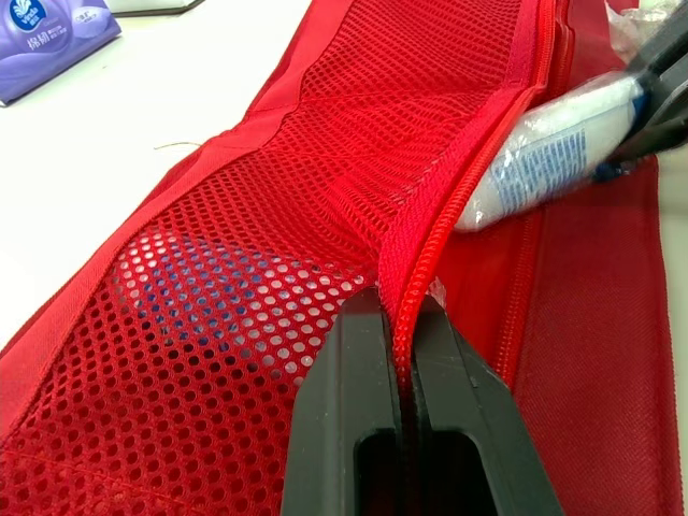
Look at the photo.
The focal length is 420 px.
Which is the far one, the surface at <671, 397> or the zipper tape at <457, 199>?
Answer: The surface at <671, 397>.
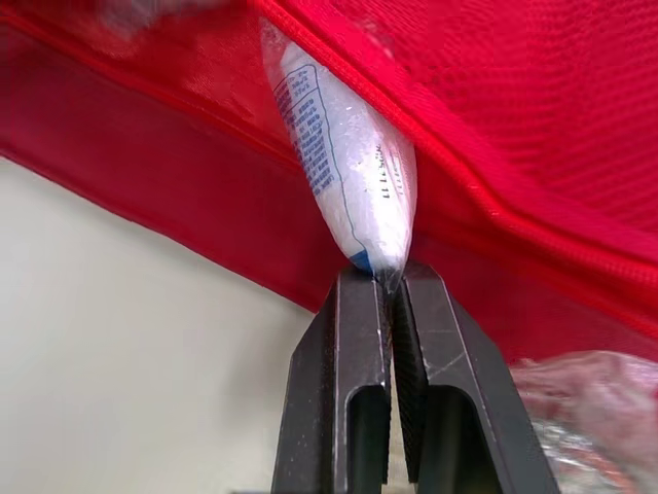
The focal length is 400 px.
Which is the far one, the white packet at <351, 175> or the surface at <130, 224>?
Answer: The surface at <130, 224>.
